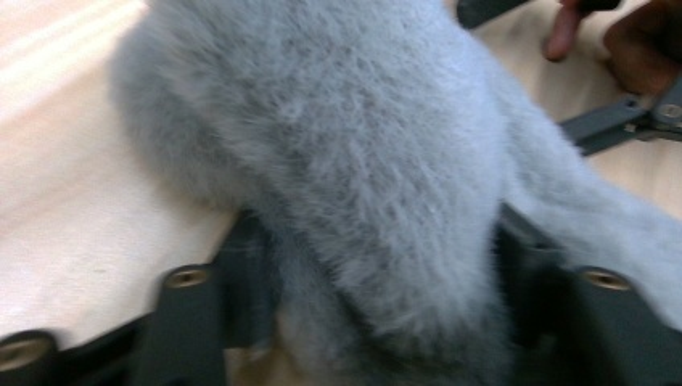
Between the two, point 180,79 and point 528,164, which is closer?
point 180,79

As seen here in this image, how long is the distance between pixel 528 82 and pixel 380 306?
17.2 centimetres

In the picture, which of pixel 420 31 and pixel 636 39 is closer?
pixel 420 31

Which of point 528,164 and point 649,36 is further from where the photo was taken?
point 649,36

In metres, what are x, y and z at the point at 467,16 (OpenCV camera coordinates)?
(0.061, -0.084, 0.165)

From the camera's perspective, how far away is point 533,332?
7.6cm

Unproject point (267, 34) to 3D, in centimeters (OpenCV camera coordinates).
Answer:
(-1.5, -3.3, 7.3)

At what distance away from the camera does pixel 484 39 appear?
0.19m

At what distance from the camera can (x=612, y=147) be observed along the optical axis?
0.13 m

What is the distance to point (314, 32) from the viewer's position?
7.4 centimetres

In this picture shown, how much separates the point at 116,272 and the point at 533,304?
105 mm

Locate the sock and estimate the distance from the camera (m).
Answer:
[362,161], 0.073 m

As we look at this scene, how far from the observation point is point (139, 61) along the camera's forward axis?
0.08 metres

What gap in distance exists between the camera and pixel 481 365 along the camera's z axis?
0.07m

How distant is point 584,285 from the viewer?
0.06m

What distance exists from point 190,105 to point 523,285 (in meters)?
0.08

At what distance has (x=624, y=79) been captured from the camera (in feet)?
0.67

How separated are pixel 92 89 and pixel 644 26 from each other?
262mm
